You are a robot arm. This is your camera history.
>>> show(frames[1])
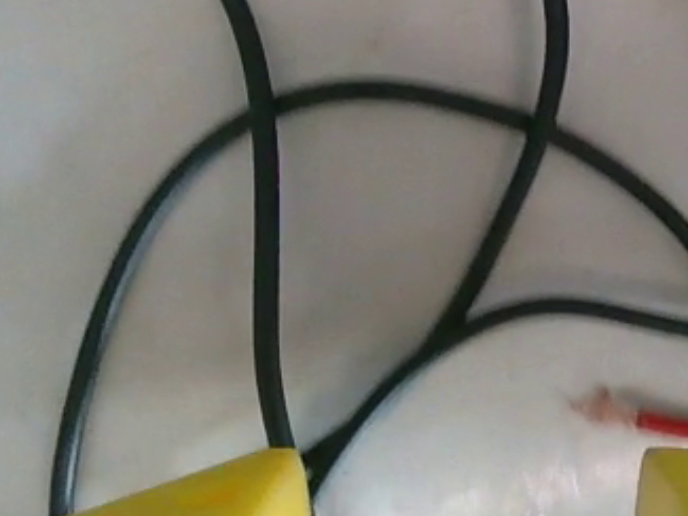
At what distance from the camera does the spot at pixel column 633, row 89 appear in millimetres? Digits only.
118
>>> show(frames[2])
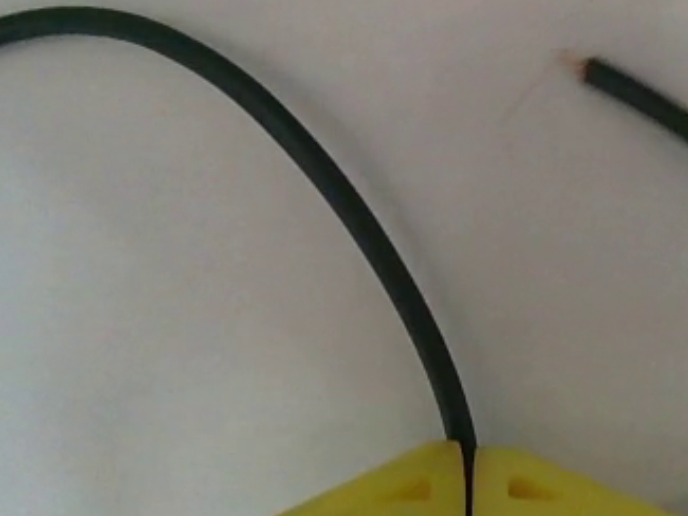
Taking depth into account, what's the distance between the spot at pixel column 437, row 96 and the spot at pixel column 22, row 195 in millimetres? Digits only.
53
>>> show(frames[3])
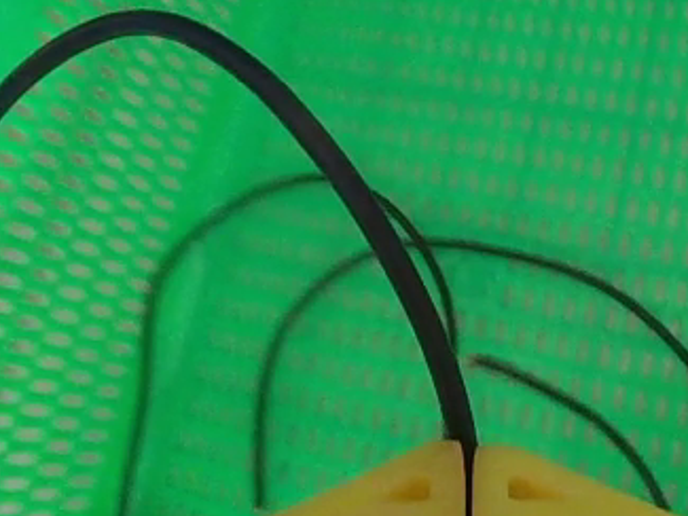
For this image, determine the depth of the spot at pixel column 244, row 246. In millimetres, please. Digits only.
298
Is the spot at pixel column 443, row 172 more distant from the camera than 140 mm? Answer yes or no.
yes
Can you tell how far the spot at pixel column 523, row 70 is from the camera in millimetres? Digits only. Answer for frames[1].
116
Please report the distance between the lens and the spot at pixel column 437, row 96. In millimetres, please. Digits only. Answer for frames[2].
93
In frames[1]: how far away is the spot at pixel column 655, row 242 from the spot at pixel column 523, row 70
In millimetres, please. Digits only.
34
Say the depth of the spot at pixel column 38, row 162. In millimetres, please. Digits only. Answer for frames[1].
116
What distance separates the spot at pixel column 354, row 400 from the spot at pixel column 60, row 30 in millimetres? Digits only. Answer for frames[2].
56
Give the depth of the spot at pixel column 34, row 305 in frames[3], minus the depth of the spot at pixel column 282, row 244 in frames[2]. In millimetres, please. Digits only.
162
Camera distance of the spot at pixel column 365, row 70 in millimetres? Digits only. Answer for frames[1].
115
